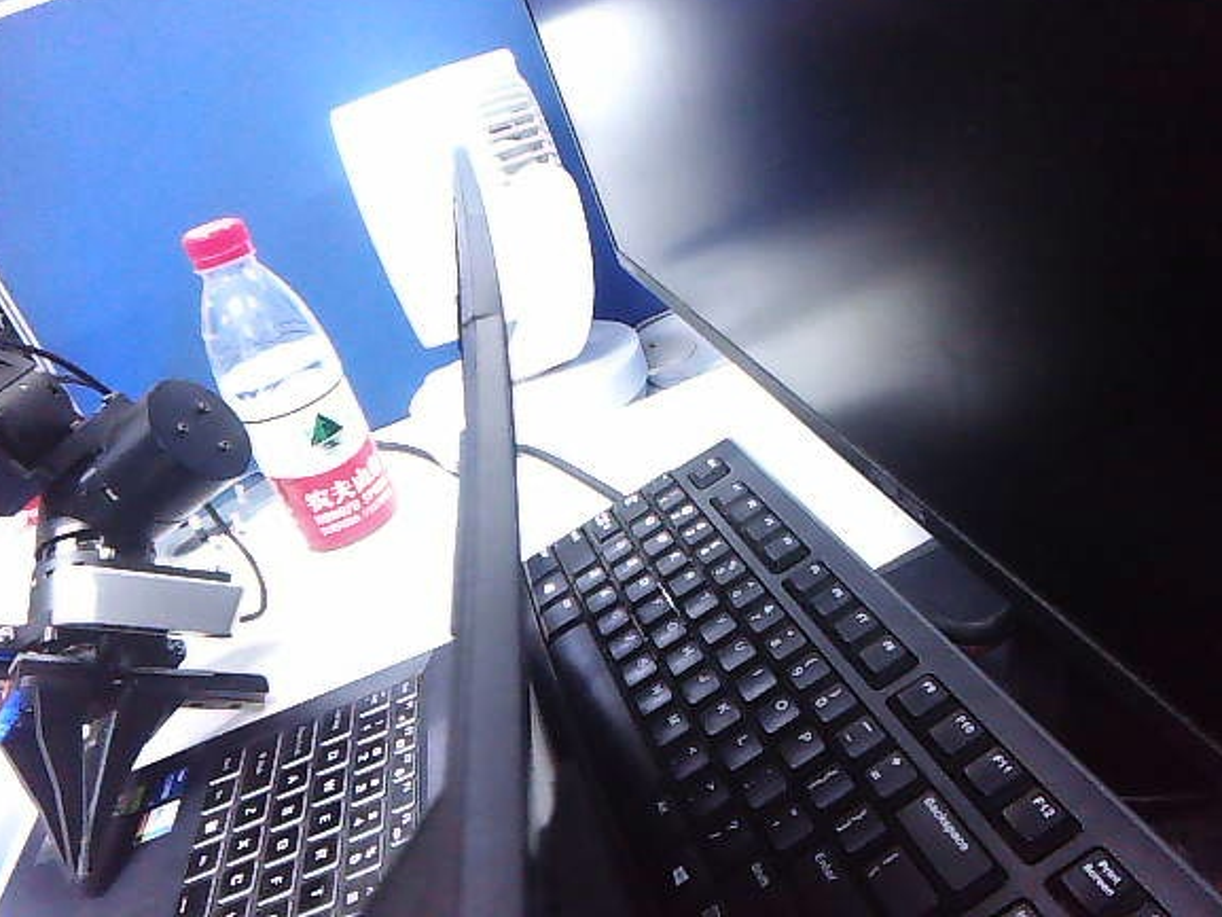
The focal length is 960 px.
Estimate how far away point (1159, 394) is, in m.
0.144
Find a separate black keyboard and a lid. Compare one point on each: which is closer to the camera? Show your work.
Separate black keyboard: pixel (799, 752), depth ≈ 32.8 cm
Lid: pixel (221, 240), depth ≈ 49.0 cm
Depths: 32.8 < 49.0
Closer: separate black keyboard
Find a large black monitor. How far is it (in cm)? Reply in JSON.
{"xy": [937, 155], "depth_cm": 17.7}
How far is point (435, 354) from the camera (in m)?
0.862
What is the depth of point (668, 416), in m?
0.636
